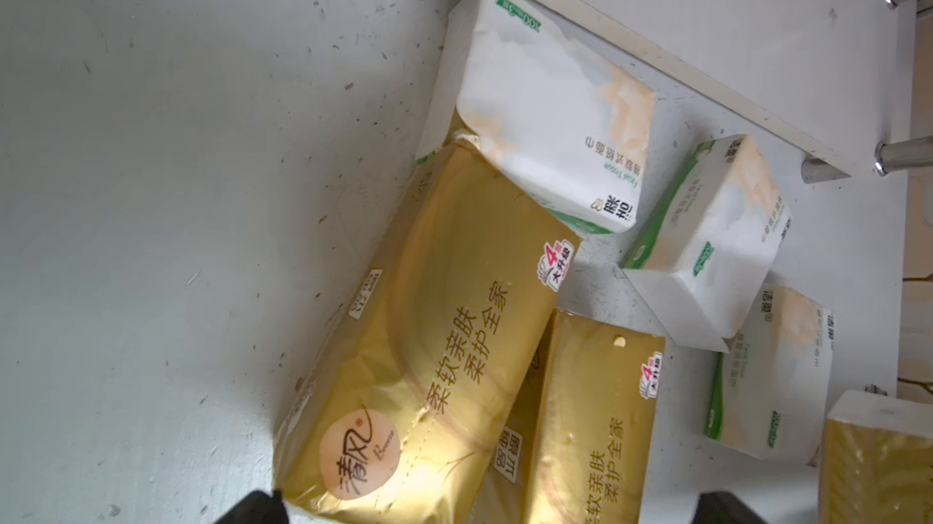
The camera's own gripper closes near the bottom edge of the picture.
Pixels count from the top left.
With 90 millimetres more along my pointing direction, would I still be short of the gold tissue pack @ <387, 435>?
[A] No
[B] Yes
[A] No
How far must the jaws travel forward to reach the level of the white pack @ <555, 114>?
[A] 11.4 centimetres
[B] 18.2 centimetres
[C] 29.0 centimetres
[B] 18.2 centimetres
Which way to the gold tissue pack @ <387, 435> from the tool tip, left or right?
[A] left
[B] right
[A] left
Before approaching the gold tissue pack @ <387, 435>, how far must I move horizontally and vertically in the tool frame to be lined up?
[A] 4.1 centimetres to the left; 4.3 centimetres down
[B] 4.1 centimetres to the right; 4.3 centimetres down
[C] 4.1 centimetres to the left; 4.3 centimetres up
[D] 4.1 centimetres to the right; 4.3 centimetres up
[A] 4.1 centimetres to the left; 4.3 centimetres down
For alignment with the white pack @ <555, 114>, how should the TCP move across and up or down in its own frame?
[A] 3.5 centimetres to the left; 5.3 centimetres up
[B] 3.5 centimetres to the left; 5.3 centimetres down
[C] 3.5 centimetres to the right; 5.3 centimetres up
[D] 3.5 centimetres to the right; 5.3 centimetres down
[C] 3.5 centimetres to the right; 5.3 centimetres up
